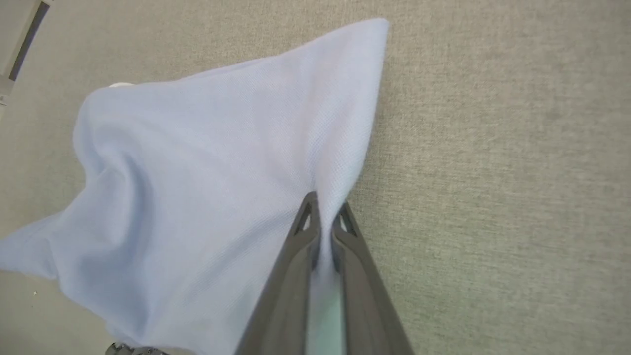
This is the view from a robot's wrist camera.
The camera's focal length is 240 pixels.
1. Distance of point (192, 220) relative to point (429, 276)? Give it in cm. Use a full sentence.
distance from point (429, 276) to point (192, 220) is roughly 14.1 centimetres
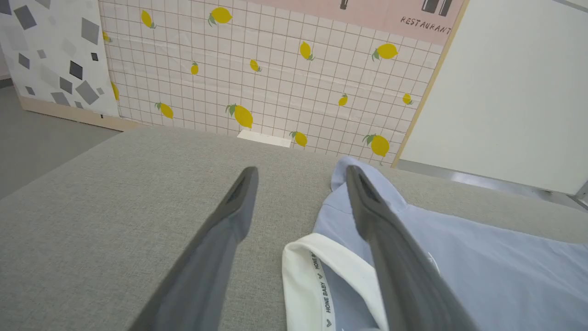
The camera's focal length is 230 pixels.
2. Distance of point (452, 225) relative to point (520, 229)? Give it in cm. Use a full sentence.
distance from point (520, 229) to point (452, 225) is roughly 14.1 centimetres
